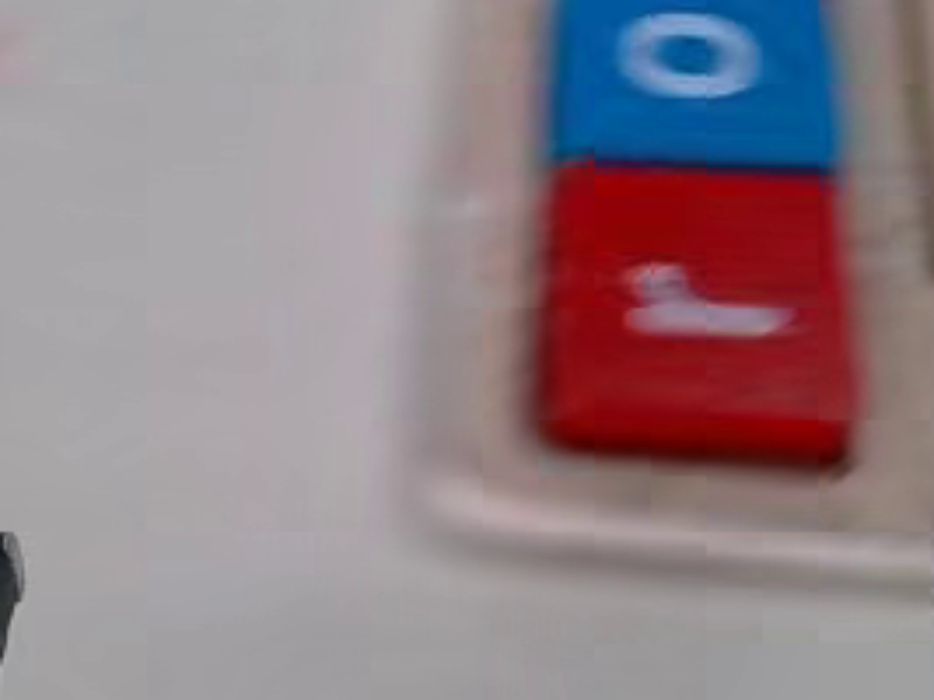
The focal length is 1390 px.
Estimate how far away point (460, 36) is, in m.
0.168
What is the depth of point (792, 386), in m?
0.138
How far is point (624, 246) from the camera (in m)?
0.146
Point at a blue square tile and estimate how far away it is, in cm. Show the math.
Pixel: (694, 64)
Edge pixels: (557, 64), (830, 64)
Size in pixels = 830 - 557 = 273 px
Physical size ~ 3.1 cm
Distance from the camera = focal length * physical size / size in pixels = 1390 * 3.1 / 273 = 15.8 cm
